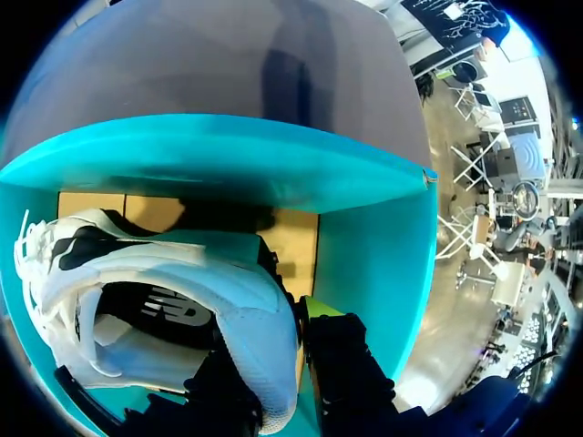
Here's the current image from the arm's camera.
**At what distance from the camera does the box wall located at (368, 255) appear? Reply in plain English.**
Roughly 12.5 cm.

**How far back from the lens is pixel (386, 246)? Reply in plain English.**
Looks like 10.8 cm.

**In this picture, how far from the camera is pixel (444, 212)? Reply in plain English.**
Around 147.4 cm.

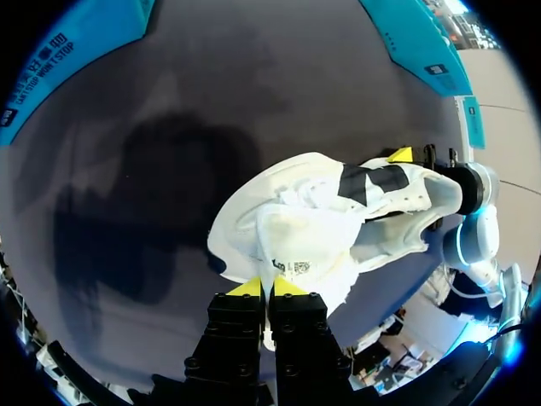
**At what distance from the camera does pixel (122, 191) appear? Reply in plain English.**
Roughly 13.3 cm.

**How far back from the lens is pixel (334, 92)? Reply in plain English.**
Looks like 18.4 cm.

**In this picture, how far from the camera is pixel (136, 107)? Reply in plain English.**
Around 12.1 cm.

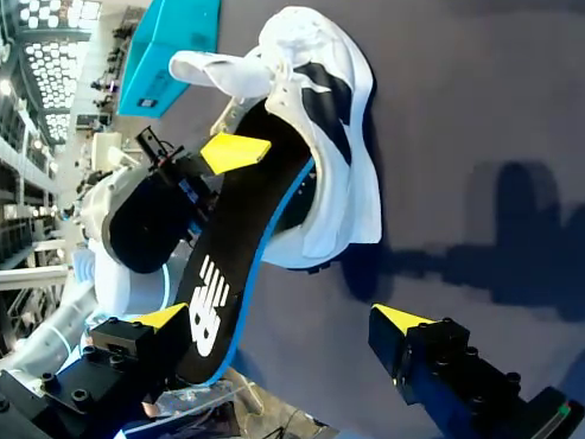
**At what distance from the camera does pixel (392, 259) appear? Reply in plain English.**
Roughly 22.1 cm.

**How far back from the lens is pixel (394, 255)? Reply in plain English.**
Looks like 22.0 cm.

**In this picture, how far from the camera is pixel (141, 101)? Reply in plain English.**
Around 51.6 cm.

